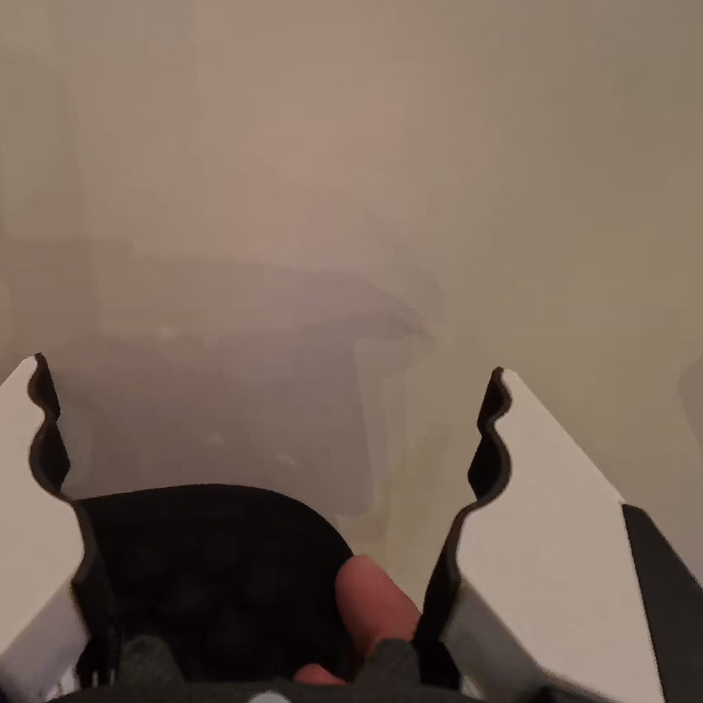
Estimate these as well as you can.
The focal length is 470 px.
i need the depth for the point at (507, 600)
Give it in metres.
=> Roughly 0.068 metres from the viewpoint.
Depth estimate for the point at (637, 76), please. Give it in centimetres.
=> That's 23.0 centimetres.
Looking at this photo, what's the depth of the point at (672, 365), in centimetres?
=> Looks like 20.3 centimetres.
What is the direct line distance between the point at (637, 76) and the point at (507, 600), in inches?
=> Just about 9.2 inches.
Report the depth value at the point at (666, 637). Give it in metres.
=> Close to 0.067 metres.
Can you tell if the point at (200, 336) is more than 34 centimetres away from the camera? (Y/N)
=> N
